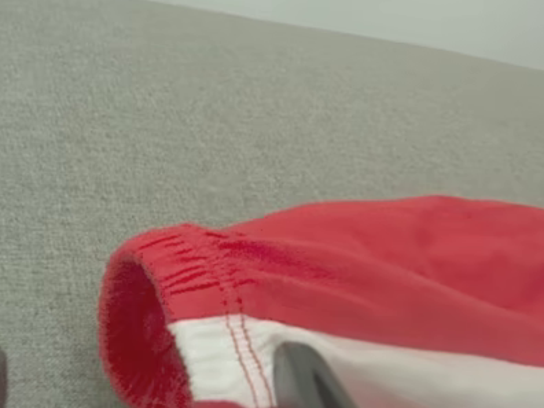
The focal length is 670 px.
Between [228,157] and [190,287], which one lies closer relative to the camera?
[190,287]

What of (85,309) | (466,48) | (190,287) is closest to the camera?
(190,287)

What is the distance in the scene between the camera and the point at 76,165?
0.25 metres

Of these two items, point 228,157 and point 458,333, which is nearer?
point 458,333

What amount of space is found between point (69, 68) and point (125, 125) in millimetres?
52

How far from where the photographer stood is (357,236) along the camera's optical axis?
0.749ft

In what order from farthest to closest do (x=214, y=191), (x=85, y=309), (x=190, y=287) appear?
(x=214, y=191) → (x=85, y=309) → (x=190, y=287)

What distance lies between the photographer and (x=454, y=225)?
0.26m

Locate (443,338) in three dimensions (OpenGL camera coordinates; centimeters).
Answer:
(4.2, -3.4, -17.4)

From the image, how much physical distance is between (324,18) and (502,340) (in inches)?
22.07

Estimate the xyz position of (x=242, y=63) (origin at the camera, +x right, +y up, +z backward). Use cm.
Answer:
(-1.8, 7.3, -38.1)

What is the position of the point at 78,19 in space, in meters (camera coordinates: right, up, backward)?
(-0.102, 0.098, -0.365)

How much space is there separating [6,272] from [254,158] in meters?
0.13

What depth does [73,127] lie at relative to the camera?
26.6 centimetres

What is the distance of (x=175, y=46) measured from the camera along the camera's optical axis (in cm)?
37.2

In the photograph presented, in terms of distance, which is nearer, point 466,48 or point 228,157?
point 228,157

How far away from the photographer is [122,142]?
0.27 metres

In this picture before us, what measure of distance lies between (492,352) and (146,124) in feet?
0.55

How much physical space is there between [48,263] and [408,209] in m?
0.13

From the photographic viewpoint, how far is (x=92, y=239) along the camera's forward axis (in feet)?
0.72

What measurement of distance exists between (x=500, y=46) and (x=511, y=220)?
0.57m

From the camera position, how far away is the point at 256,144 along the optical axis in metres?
0.30

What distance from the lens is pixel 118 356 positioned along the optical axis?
0.17 m
